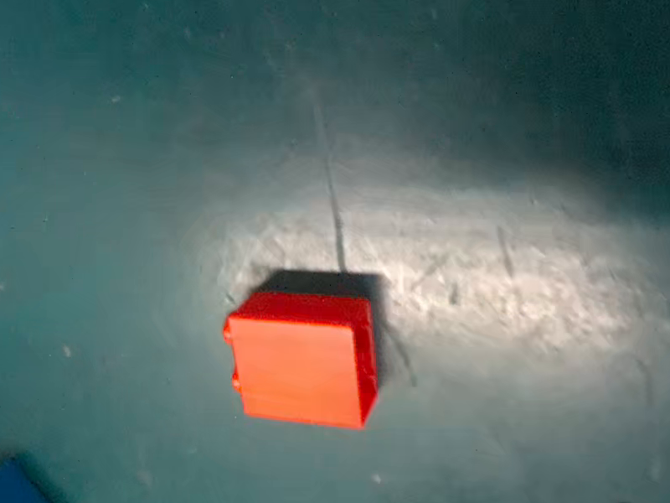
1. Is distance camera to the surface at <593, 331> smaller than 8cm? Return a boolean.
False
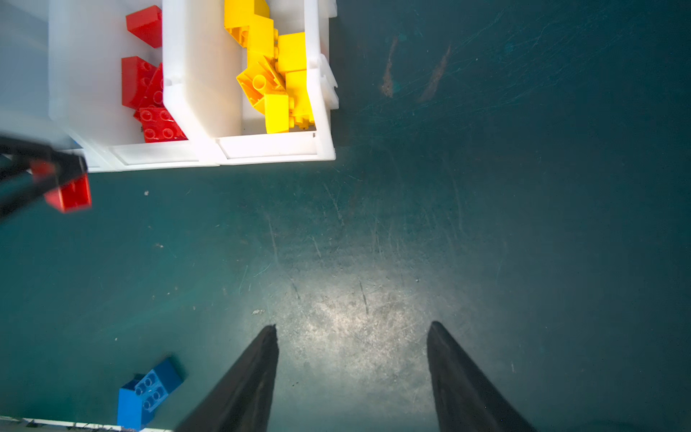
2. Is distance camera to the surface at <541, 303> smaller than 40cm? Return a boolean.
True
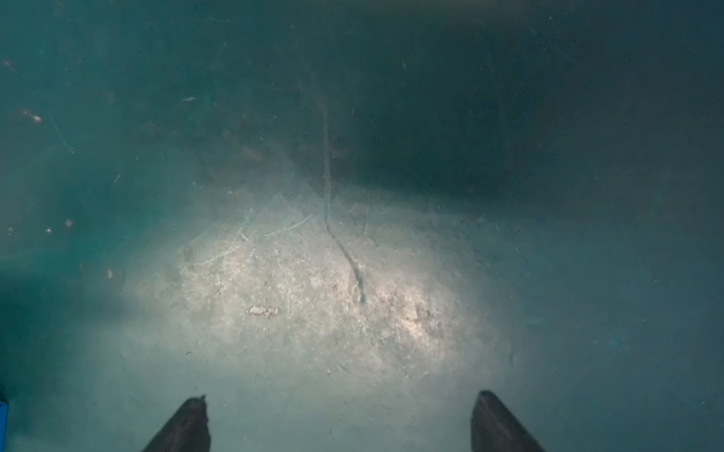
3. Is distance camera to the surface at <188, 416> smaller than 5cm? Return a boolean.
False
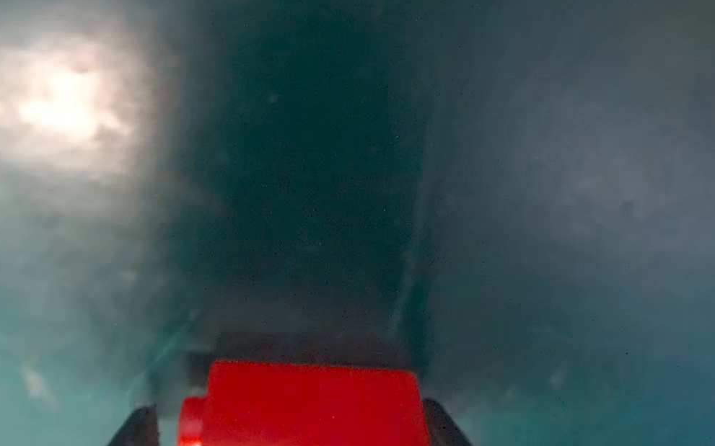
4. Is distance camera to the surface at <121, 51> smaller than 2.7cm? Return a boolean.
False
